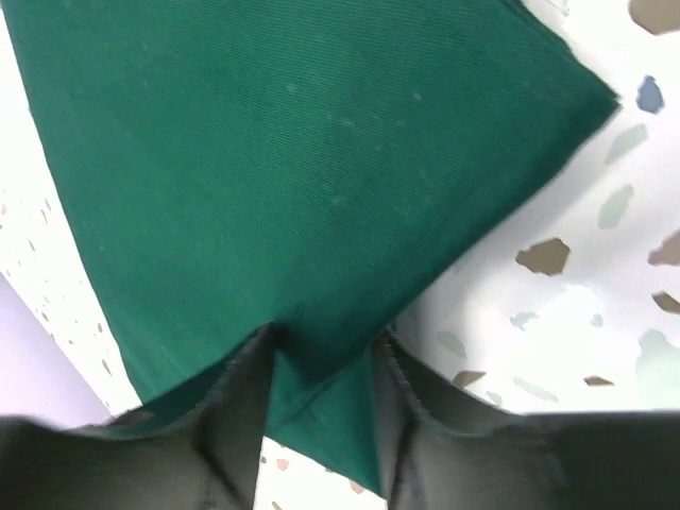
Prompt: Estimate how far from the lens the point at [566, 124] is.
Response: Roughly 7.9 centimetres.

Prompt: Can you tell how far the point at [342, 180] is from the camera?
Response: Roughly 11.2 centimetres.

Prompt: Is distance camera to the point at [172, 315] smaller than 10 centimetres?
Response: No.

Prompt: what is distance between the point at [342, 180] and the point at [251, 429]
Response: Roughly 6.8 centimetres.

Prompt: Based on this photo, what's the distance between the point at [33, 311] and the point at [336, 240]?
Response: Roughly 60.3 centimetres.

